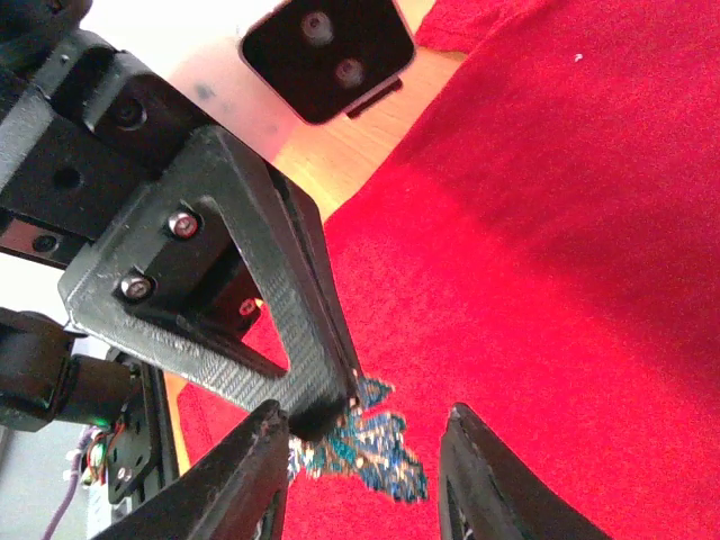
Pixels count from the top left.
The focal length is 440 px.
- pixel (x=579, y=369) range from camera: 19 cm
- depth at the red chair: not found
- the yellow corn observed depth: no yellow corn visible
